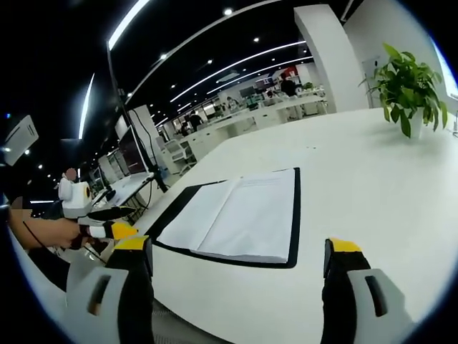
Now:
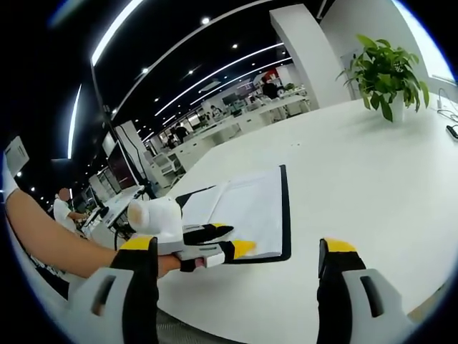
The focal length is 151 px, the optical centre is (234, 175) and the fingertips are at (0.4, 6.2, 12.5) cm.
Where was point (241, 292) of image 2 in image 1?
[244, 294]
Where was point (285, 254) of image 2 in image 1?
[291, 262]
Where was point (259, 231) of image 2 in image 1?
[268, 233]
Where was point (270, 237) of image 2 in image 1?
[278, 241]
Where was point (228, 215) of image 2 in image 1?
[238, 213]
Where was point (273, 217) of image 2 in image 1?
[282, 221]
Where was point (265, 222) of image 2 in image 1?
[274, 225]
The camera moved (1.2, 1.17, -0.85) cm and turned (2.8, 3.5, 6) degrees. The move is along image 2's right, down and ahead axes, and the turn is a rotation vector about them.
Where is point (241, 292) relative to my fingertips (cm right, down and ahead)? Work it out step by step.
Same point in image 1: (244, 294)
Lens distortion: too large to triangulate
Depth ≈ 18.2 cm
Right of the camera ≈ 1.0 cm
Down from the camera ≈ 18.1 cm
From the fingertips = (right, down, depth) - fingertips = (1.0, 18.1, 18.2) - (0.4, 6.2, 12.5) = (0.6, 11.9, 5.7) cm
If I closed now, would that point be between the fingertips? no
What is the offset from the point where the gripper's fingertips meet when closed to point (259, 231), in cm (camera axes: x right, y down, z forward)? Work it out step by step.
Same point in image 1: (268, 233)
Lens distortion: small
With the camera's turn undone = (268, 233) rotated by (-2.8, -3.5, -6) degrees = (265, 237)
Parallax in x = 265 - 259 = 6 px, too small to triangulate
Depth ≈ 27.1 cm
Right of the camera ≈ 4.6 cm
Down from the camera ≈ 10.6 cm
From the fingertips = (right, down, depth) - fingertips = (4.6, 10.6, 27.1) - (0.4, 6.2, 12.5) = (4.2, 4.4, 14.6) cm
If I closed now, would that point be between the fingertips? no
